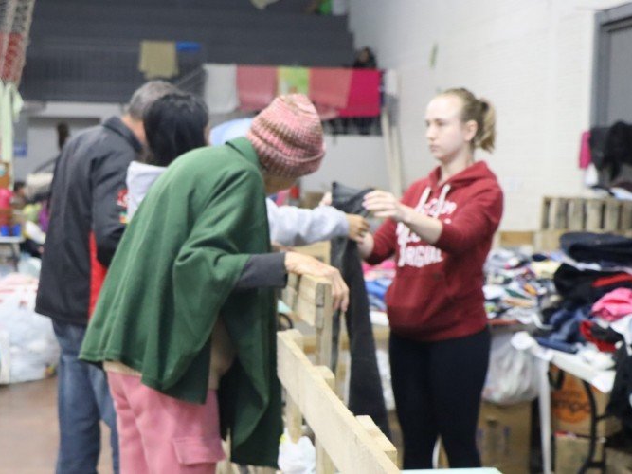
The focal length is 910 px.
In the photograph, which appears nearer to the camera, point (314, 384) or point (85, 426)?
point (314, 384)

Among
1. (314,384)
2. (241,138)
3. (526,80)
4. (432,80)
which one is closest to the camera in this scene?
(314,384)

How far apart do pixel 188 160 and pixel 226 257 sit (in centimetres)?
22

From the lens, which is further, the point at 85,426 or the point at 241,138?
the point at 85,426

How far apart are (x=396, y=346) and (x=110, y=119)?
1080 millimetres

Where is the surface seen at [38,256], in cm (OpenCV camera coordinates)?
(-229, 16, 749)

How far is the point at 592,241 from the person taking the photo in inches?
141

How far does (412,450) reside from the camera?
2.62 metres

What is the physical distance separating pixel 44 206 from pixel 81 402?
6.26 m

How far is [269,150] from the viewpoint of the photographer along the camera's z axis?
6.11 ft

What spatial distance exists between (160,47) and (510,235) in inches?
311

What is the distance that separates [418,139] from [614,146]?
4.88 metres

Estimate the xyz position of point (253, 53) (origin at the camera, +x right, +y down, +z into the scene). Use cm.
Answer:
(-95, -277, 1381)

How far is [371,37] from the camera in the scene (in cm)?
1359

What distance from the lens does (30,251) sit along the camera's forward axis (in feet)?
24.7

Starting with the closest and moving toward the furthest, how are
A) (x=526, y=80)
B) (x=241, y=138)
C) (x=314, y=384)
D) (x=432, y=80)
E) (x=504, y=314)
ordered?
(x=314, y=384)
(x=241, y=138)
(x=504, y=314)
(x=526, y=80)
(x=432, y=80)

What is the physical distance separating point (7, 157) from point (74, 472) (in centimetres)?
563

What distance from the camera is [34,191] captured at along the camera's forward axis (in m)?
8.18

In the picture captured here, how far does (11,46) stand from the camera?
31.2ft

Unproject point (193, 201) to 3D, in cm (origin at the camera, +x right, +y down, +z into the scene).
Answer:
(-23, -7, 169)

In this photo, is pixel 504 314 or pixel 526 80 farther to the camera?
pixel 526 80

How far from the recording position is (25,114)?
12908mm

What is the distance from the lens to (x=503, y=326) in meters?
3.66
